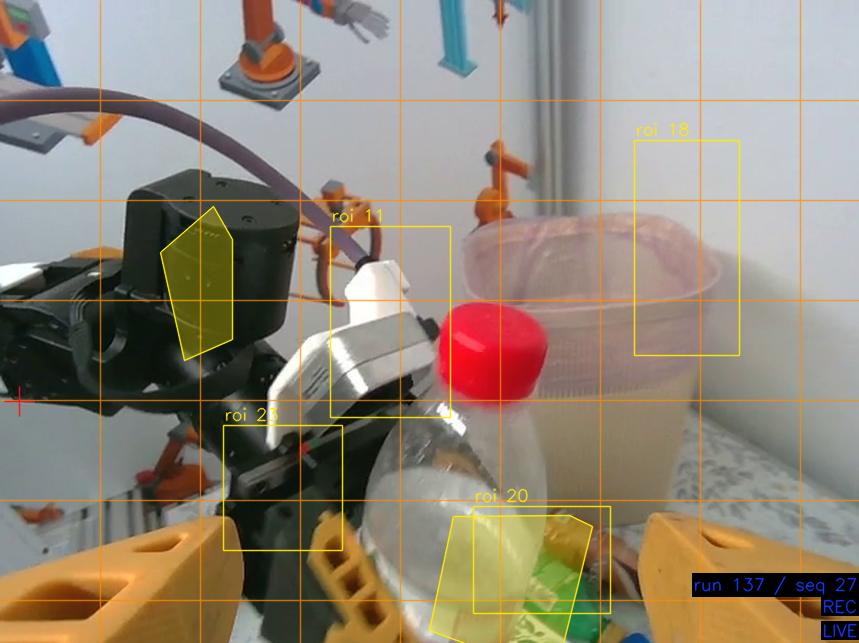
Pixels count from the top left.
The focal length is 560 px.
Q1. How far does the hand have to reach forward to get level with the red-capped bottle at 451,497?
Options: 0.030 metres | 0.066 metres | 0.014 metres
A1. 0.066 metres

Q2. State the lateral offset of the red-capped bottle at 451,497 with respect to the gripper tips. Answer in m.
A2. 0.004 metres right

